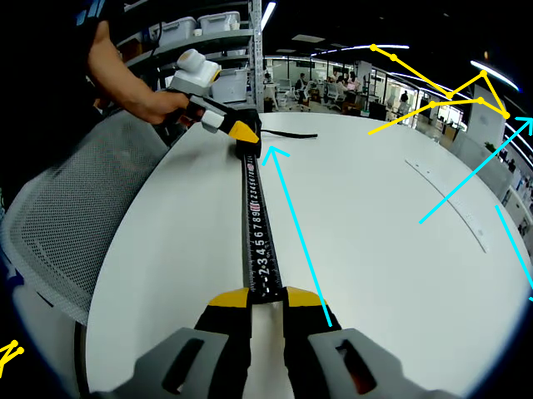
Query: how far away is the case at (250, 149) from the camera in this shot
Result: Along the camera's viewing axis, the case at (250, 149) is 29.6 centimetres out.
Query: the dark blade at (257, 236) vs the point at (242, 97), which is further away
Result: Comparing the dark blade at (257, 236) with the point at (242, 97), the object at greater depth is the point at (242, 97).
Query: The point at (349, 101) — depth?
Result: Measured from the camera, the point at (349, 101) is 391.5 centimetres away.
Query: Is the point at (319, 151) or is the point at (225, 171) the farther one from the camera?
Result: Ranking the point at (319, 151) and the point at (225, 171) by depth, the farther comes out as the point at (319, 151).
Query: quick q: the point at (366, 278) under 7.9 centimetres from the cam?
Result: No
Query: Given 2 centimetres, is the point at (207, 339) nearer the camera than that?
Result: No
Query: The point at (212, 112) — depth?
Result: The point at (212, 112) lies at roughly 24.6 centimetres from the camera.
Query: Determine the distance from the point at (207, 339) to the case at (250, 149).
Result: The distance from the point at (207, 339) to the case at (250, 149) is 28.8 centimetres.
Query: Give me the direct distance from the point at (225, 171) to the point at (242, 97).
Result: Taking depth into account, the point at (225, 171) and the point at (242, 97) are 112.6 centimetres apart.
